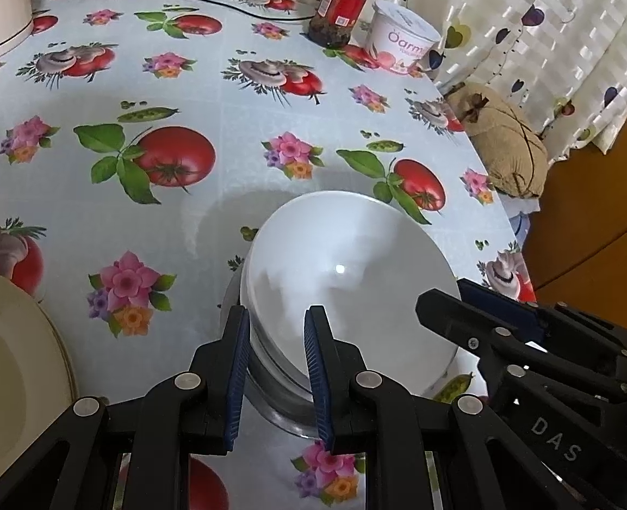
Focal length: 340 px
(1) Along the viewing direction, how far away is the point at column 430, row 331?
Solution: Around 163 millimeters.
(2) What's the range from the camera to the point at column 68, row 83?
Solution: That's 235 millimeters.
(3) Work out how far the point at column 407, row 41 is from the camera's viewpoint.
Solution: Looks like 397 millimeters.
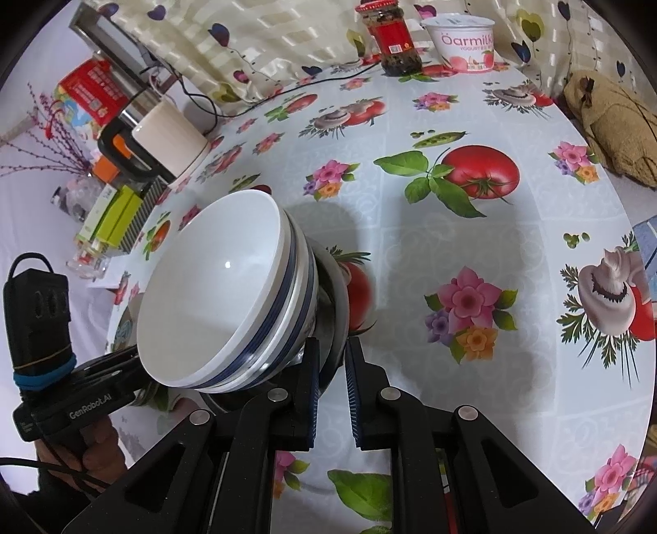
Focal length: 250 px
(4) Along the viewing direction, how far away is the point at column 299, row 479?
Solution: Around 129 millimeters.
(5) What's the range from the camera to the point at column 530, row 397?
Solution: That's 93 millimeters.
(6) Work out how far the point at column 202, row 324 is from the camera's viewpoint.
Solution: Looks like 148 millimeters.
